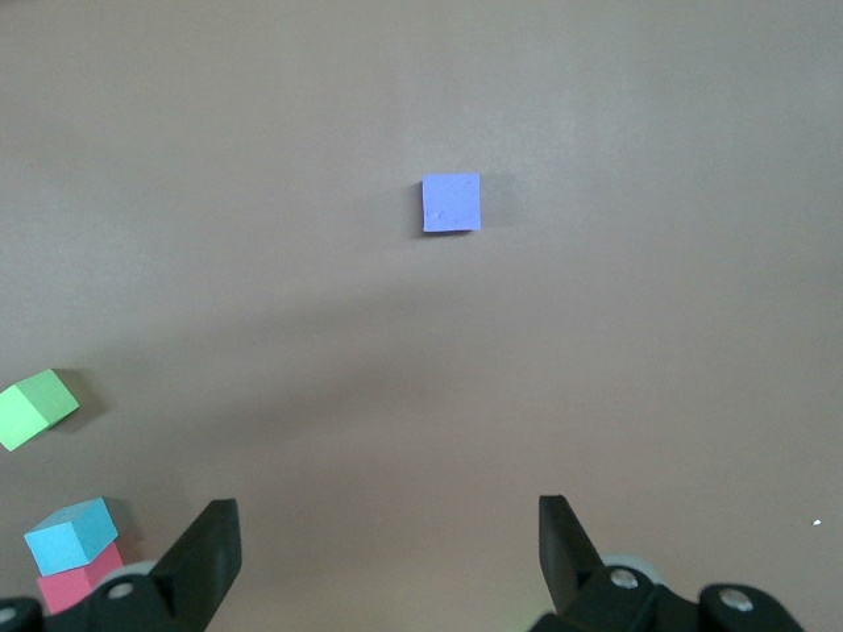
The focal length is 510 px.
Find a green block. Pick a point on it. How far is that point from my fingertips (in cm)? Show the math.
Where the fingertips would meet: at (391, 503), depth: about 16.4 cm
Green block: at (36, 407), depth: about 57.8 cm
Ahead = object depth - fingertip depth = 57.8 - 16.4 = 41.4 cm
Right of the fingertips: about -43.4 cm
Down from the fingertips: about 4.3 cm
Total distance = sqrt(ahead^2 + right^2 + down^2) = sqrt(41.4^2 + (-43.4)^2 + 4.3^2) = 60.1 cm
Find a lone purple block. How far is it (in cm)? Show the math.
Location: (452, 204)
Edges: (451, 174), (451, 233)
Span in the image = 233 - 174 = 59 px
Real span: about 6.1 cm
Distance = focal length * real span / span in the image = 510 * 6.1 / 59 = 52.7 cm
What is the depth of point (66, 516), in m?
0.63
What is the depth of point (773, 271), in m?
0.60
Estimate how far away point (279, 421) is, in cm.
64.2
